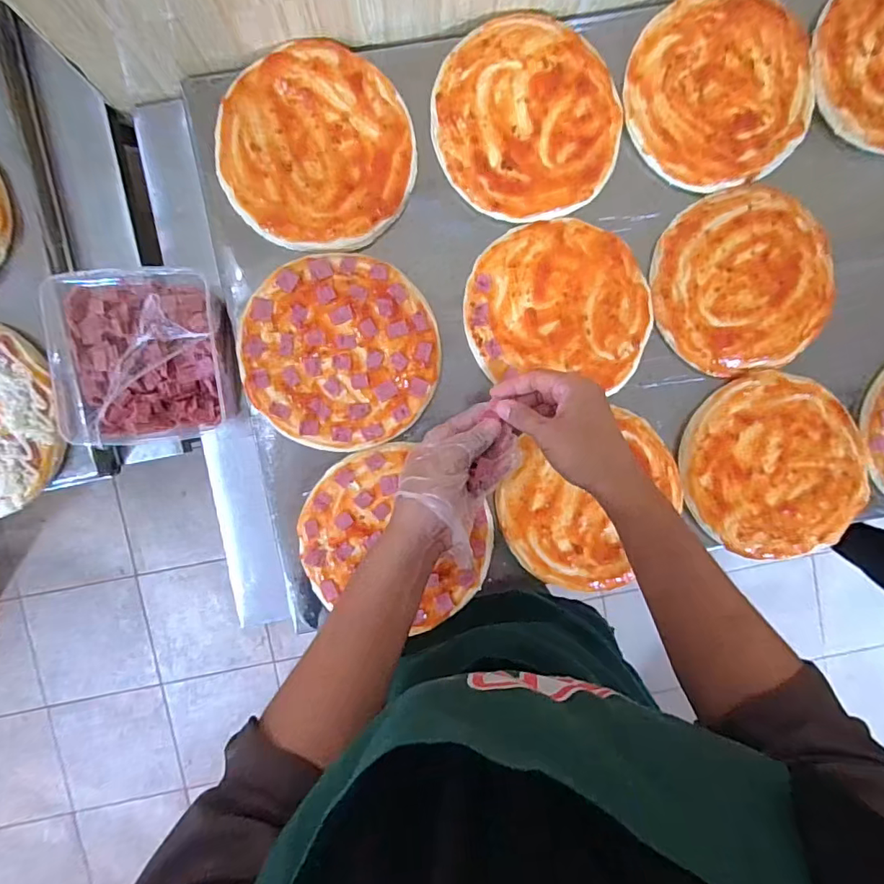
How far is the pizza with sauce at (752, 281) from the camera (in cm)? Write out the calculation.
Edge pixels: (739, 186), (739, 373)
Physical size ~ 20.7 cm
Size in pixels = 373 - 186 = 187 px
Focal length ~ 500 px
Distance from the camera = focal length * physical size / size in pixels = 500 * 20.7 / 187 = 55.3 cm
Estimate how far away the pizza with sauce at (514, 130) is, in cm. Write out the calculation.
Edge pixels: (526, 11), (526, 222)
Physical size ~ 22.0 cm
Size in pixels = 222 - 11 = 211 px
Distance from the camera = focal length * physical size / size in pixels = 500 * 22.0 / 211 = 52.1 cm
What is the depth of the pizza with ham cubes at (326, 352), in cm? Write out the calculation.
Edge pixels: (236, 349), (440, 349)
Physical size ~ 21.4 cm
Size in pixels = 440 - 236 = 204 px
Distance from the camera = focal length * physical size / size in pixels = 500 * 21.4 / 204 = 52.5 cm
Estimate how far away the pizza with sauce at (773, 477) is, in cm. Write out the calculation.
Edge pixels: (677, 465), (866, 465)
Physical size ~ 21.2 cm
Size in pixels = 866 - 677 = 189 px
Distance from the camera = focal length * physical size / size in pixels = 500 * 21.2 / 189 = 56.1 cm
